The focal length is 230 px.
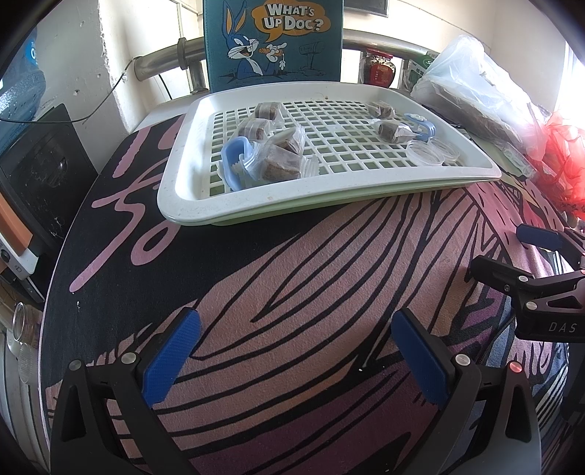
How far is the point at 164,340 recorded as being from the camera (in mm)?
74

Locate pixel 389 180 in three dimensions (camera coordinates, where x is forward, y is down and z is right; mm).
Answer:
(126, -35, 59)

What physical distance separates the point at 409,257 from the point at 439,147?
0.167 m

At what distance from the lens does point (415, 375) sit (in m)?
0.071

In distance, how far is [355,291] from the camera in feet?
0.399

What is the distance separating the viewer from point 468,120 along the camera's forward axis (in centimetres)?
28.7

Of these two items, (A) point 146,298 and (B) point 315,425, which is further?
(A) point 146,298

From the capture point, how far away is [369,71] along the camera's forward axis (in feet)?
1.310

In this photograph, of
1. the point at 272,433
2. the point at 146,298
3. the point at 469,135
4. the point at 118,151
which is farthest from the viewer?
the point at 469,135

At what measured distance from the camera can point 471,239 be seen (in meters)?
0.144

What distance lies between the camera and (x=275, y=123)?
0.231 m

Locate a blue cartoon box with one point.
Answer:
(273, 39)

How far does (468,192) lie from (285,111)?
235mm

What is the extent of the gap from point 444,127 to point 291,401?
12.76 inches

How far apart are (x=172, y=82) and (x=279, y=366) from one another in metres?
0.733

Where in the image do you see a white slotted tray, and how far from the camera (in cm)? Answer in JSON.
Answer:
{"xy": [183, 204], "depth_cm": 11.5}

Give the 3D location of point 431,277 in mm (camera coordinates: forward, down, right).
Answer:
(125, 26, 90)

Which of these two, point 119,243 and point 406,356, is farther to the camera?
point 119,243

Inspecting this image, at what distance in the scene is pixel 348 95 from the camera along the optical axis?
294 mm
